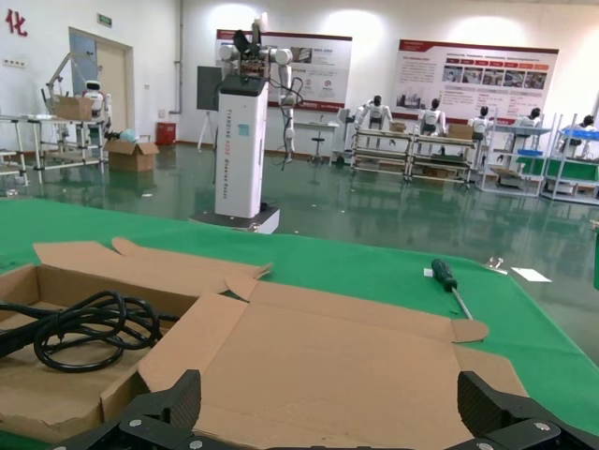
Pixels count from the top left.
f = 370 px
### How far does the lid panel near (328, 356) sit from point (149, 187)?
Just about 448 cm.

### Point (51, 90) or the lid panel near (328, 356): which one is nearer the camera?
The nearer one is the lid panel near (328, 356).

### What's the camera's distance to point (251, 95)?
Its depth is about 243 cm.

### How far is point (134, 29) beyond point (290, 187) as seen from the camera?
My estimate is 122 cm.

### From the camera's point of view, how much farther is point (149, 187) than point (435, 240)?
Point (149, 187) sits 89 cm further back.

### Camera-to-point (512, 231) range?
Somewhere near 399 cm.

